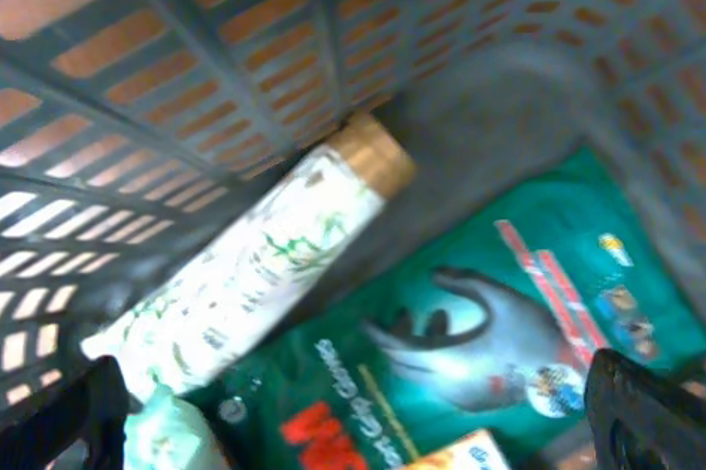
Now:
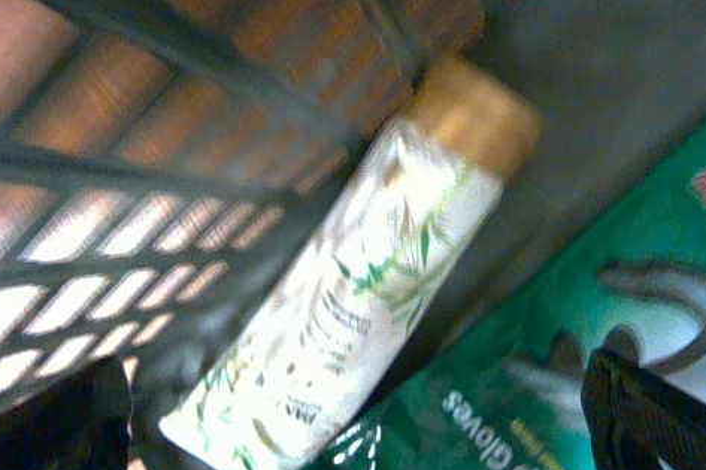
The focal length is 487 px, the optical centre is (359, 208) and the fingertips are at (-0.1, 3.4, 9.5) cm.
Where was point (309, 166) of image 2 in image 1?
[257, 163]
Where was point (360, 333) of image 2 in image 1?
[272, 285]
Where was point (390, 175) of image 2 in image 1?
[313, 180]
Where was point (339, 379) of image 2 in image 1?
[249, 317]
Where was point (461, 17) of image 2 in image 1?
[379, 91]
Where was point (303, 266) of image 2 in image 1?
[234, 233]
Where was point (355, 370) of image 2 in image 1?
[262, 312]
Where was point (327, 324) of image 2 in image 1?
[248, 276]
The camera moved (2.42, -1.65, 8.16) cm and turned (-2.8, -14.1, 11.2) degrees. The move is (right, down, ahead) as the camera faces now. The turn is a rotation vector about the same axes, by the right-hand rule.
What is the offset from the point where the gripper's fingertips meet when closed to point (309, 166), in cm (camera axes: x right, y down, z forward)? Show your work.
In image 1: (257, 163)
Lens distortion: small
With the camera's turn undone = (257, 163) rotated by (2.8, 14.1, -11.2) degrees = (368, 149)
Parallax in x = 368 − 309 = 59 px
Pixels from centre = 368 − 359 = 9 px
Depth = (focal length × move right − pixels from centre × move ahead) ÷ parallax = (487 × 2.42 − 9 × 8.16) ÷ 59 = (1178.54 − 73.44) ÷ 59 = 1105.1 ÷ 59 = 18.7 cm
Right of the camera = (x − centre x) × depth ÷ focal length = (309 − 359) × 18.7 ÷ 487 = -1.9 cm
Down from the camera = (y − centre y) × depth ÷ focal length = (166 − 208) × 18.7 ÷ 487 = -1.6 cm
From the fingertips = (right, down, depth) − fingertips = (-1.9, -1.6, 18.7) − (-0.1, 3.4, 9.5) = (-1.8, -5.0, 9.2) cm
Would the fingertips close on that exact spot? no
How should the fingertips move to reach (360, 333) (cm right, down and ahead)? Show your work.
In image 1: (272, 285)
Lens distortion: small
With the camera's turn undone = (272, 285) rotated by (2.8, 14.1, -11.2) degrees = (406, 264)
Parallax in y = 264 − 333 = -69 px
Pixels from centre = 264 − 208 = 56 px
Depth = (focal length × move down − pixels from centre × move ahead) ÷ parallax = (487 × (-1.65) − 56 × 8.16) ÷ (-69) = (-803.55 − 456.96) ÷ (-69) = -1260.51 ÷ (-69) = 18.3 cm
Right of the camera = (x − centre x) × depth ÷ focal length = (360 − 359) × 18.3 ÷ 487 = 0.0 cm
Down from the camera = (y − centre y) × depth ÷ focal length = (333 − 208) × 18.3 ÷ 487 = 4.7 cm
From the fingertips = (right, down, depth) − fingertips = (0.0, 4.7, 18.3) − (-0.1, 3.4, 9.5) = (0.1, 1.3, 8.8) cm
Would the fingertips close on that exact spot? no
